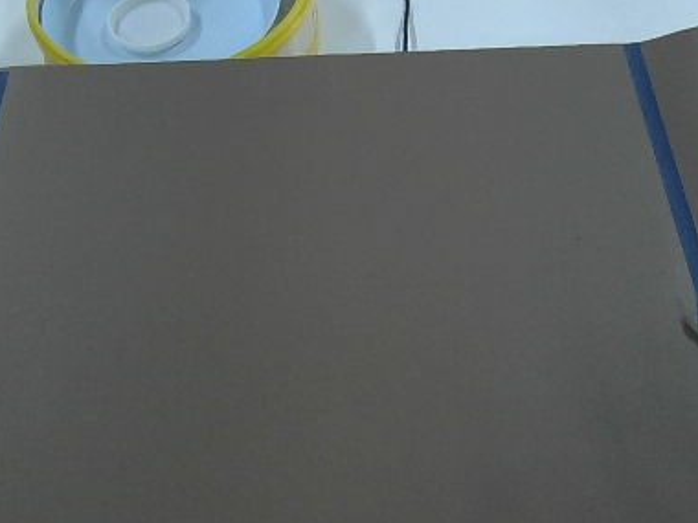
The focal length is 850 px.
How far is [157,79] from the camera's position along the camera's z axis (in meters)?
0.53

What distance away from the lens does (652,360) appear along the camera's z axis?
418 millimetres

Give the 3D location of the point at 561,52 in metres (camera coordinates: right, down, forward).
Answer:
(0.133, -0.131, 0.535)

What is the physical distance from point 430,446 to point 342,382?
5.3cm

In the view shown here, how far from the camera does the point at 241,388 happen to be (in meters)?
0.42

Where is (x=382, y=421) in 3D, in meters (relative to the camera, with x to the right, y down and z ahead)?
(0.016, 0.076, 0.405)

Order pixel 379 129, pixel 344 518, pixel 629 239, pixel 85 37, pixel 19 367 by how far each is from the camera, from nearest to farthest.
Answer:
pixel 344 518, pixel 19 367, pixel 629 239, pixel 379 129, pixel 85 37

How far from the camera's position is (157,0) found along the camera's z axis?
677 millimetres

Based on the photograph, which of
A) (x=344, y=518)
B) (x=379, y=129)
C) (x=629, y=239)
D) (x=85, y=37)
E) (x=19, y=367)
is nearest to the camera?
(x=344, y=518)

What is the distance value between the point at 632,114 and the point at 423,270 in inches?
6.59

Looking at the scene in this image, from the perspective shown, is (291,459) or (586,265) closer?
(291,459)

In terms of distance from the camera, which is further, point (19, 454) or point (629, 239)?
point (629, 239)

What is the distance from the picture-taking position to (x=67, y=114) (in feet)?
1.70

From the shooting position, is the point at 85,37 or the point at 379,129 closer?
the point at 379,129

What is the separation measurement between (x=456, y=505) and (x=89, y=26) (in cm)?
48.0

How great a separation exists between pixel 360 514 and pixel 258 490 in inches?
1.90

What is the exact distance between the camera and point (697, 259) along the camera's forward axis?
17.69 inches

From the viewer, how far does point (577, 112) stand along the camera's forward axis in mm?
507

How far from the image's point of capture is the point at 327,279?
1.475 ft

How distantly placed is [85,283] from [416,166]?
19.4 cm

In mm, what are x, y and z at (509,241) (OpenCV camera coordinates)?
(86, -11, 459)

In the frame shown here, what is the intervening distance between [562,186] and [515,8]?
0.974 feet

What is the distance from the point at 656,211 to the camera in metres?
0.47
